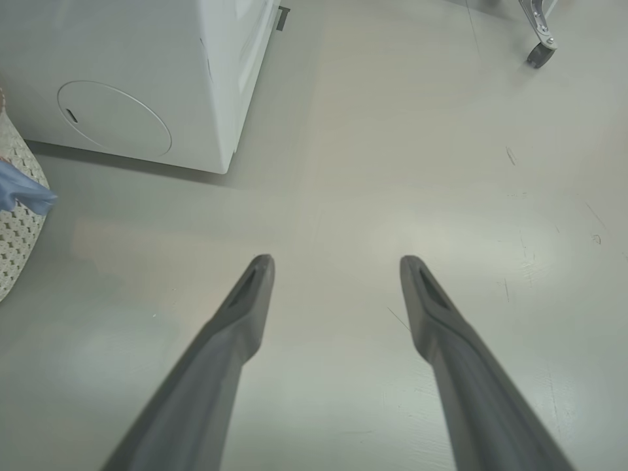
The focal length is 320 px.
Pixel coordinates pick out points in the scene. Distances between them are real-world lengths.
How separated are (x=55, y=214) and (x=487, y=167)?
60.8 cm

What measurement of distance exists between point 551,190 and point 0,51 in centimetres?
72.1

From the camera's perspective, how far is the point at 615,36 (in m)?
0.939

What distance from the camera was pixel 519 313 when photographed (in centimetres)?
40.4

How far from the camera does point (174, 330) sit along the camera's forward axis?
322 millimetres

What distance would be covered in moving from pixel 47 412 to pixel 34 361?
1.93 inches

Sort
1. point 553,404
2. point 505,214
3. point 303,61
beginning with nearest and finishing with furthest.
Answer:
point 553,404 → point 505,214 → point 303,61

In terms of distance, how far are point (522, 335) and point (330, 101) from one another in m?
0.448

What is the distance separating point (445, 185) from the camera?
19.48 inches

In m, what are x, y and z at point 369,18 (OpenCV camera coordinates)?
(0.117, -0.456, 0.700)

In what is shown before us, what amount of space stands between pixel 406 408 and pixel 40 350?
36.2 centimetres

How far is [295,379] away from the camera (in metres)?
0.318

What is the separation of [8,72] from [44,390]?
0.287 meters

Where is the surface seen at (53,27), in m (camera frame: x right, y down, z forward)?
(-0.201, -0.160, 0.254)

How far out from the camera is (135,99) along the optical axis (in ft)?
1.017

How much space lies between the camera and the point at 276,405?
0.993 ft

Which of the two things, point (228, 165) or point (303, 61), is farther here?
point (303, 61)

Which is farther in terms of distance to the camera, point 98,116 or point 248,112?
point 248,112

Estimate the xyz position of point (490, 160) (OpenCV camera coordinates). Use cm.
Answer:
(30.0, -12.7, 54.4)

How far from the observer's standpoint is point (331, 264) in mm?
392

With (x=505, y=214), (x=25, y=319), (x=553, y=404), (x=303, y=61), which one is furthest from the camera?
(x=303, y=61)

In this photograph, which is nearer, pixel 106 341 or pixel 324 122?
pixel 106 341

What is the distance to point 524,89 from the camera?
675mm
